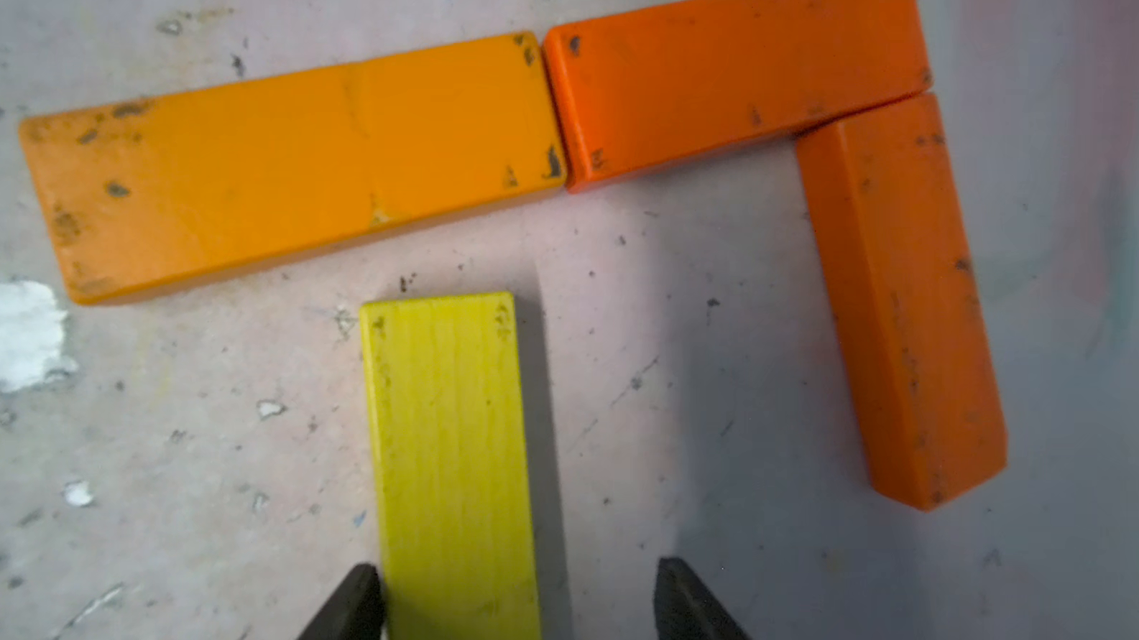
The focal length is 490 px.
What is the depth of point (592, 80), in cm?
9.6
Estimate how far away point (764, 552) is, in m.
0.122
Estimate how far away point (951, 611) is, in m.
0.134
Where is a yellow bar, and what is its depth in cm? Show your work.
Location: (451, 455)
Opposite edges: (378, 518), (530, 505)
Size in the image = √((530 - 378)² + (518 - 505)²) = 153 px
Actual size ≈ 2.8 cm
Depth = focal length × actual size / size in the image = 490 × 2.8 / 153 = 9.0 cm
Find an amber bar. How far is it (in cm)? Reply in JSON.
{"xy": [287, 172], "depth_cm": 8.5}
